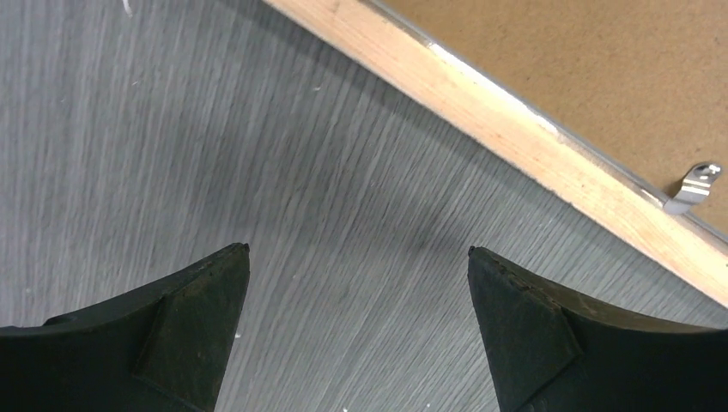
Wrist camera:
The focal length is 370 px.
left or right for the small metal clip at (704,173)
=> right
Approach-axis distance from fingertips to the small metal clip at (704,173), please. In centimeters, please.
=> 0.6 cm
